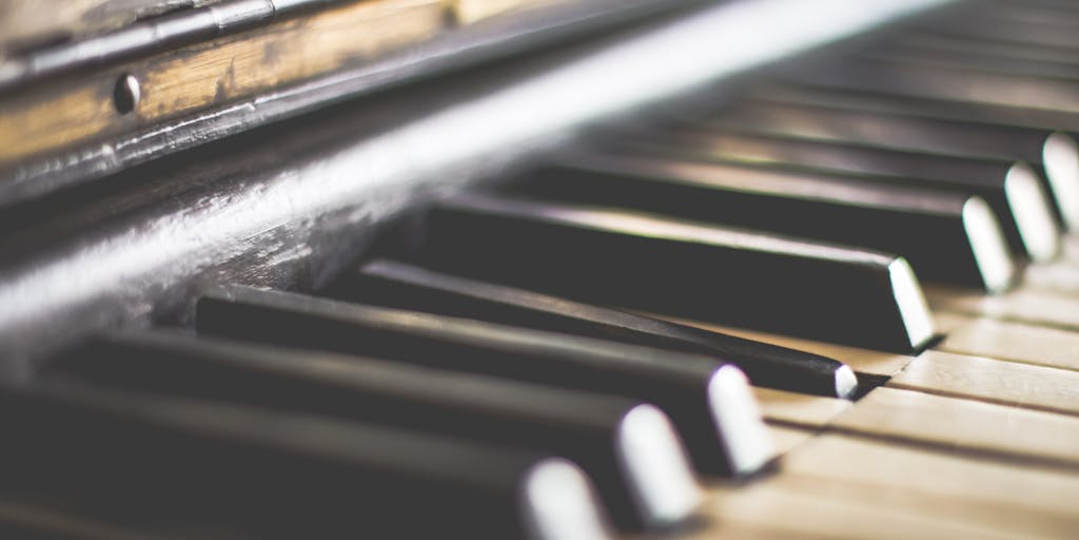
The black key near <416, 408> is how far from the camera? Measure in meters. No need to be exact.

0.24

